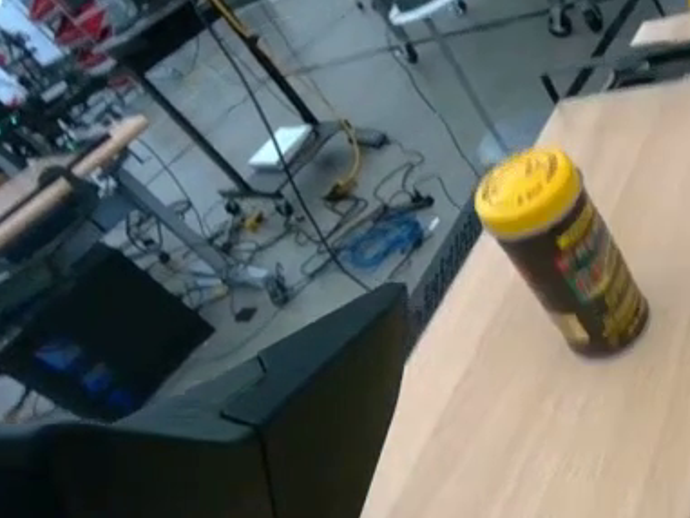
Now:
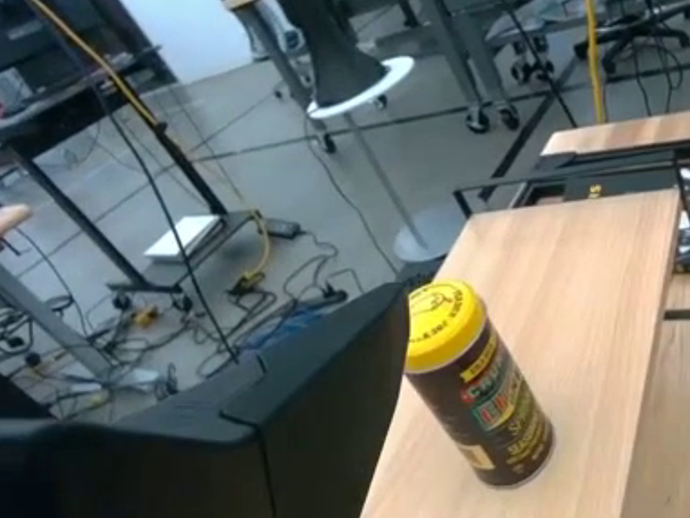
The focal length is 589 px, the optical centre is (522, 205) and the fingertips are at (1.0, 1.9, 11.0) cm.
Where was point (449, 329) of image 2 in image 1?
[544, 194]
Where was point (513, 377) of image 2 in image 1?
[609, 249]
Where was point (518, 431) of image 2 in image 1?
[614, 303]
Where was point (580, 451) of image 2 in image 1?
[676, 331]
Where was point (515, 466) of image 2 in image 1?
[610, 338]
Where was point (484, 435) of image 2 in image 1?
[579, 304]
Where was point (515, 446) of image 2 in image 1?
[610, 318]
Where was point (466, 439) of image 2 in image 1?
[560, 308]
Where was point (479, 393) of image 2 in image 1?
[575, 262]
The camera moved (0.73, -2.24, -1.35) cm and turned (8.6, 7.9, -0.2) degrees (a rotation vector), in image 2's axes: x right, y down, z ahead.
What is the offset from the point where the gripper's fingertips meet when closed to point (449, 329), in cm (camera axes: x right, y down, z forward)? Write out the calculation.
In image 1: (544, 194)
Lens distortion: small
With the camera's turn undone = (544, 194) rotated by (-8.6, -7.9, 0.2) degrees = (462, 283)
Parallax in y = 283 − 329 = -46 px
Pixels from centre = 283 − 205 = 78 px
Depth = (focal length × move down − pixels from centre × move ahead) / parallax = (589 × (-2.24) − 78 × (-1.35)) / (-46) = (-1319.36 − (-105.3)) / (-46) = -1214.06 / (-46) = 26.4 cm
Right of the camera = (x − centre x) × depth / focal length = (449 − 522) × 26.4 / 589 = -3.3 cm
Down from the camera = (y − centre y) × depth / focal length = (329 − 205) × 26.4 / 589 = 5.6 cm
Offset = (right, down, depth) − fingertips = (-3.3, 5.6, 26.4) − (1.0, 1.9, 11.0) = (-4.3, 3.7, 15.4) cm
Between the fingers? no
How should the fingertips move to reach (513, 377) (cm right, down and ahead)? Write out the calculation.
In image 1: (609, 249)
Lens distortion: small
With the camera's turn undone = (609, 249) rotated by (-8.6, -7.9, 0.2) degrees = (528, 339)
Parallax in y = 339 − 377 = -38 px
Pixels from centre = 339 − 205 = 134 px
Depth = (focal length × move down − pixels from centre × move ahead) / parallax = (589 × (-2.24) − 134 × (-1.35)) / (-38) = (-1319.36 − (-180.9)) / (-38) = -1138.46 / (-38) = 30.0 cm
Right of the camera = (x − centre x) × depth / focal length = (513 − 522) × 30.0 / 589 = -0.5 cm
Down from the camera = (y − centre y) × depth / focal length = (377 − 205) × 30.0 / 589 = 8.8 cm
Offset = (right, down, depth) − fingertips = (-0.5, 8.8, 30.0) − (1.0, 1.9, 11.0) = (-1.5, 6.9, 19.0) cm
Between the fingers? no
